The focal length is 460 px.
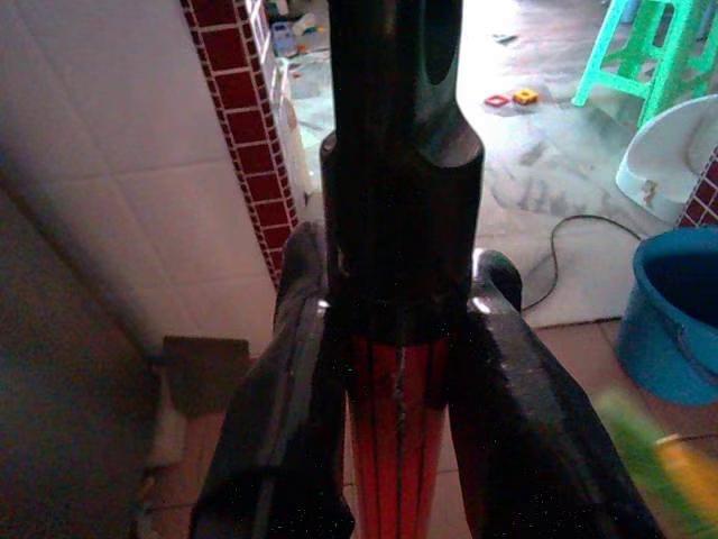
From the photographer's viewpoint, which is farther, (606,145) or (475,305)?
(606,145)

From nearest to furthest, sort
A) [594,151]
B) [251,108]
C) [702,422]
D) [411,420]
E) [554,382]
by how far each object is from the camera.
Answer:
[554,382], [411,420], [251,108], [702,422], [594,151]

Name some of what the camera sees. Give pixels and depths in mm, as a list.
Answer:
- dustpan handle [395, 427]: 89 mm

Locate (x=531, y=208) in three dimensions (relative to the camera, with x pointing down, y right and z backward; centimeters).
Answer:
(-16.1, 45.5, -121.9)

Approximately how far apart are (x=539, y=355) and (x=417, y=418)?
3.0cm

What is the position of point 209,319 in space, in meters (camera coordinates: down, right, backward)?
(0.099, -0.296, -0.896)

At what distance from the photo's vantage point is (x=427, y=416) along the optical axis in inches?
3.47

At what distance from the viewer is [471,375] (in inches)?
2.83

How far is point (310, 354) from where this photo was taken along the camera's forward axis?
67 mm

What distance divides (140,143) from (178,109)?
0.266 feet

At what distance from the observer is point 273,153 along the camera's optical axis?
63.9 cm

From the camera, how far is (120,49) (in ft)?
1.775

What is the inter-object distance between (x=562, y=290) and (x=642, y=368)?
237 millimetres

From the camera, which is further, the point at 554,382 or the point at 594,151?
the point at 594,151

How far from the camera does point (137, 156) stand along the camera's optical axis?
643 mm

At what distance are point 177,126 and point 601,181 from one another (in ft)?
3.672

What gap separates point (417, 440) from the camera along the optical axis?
0.093 meters

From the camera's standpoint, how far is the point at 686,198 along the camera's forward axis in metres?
1.086
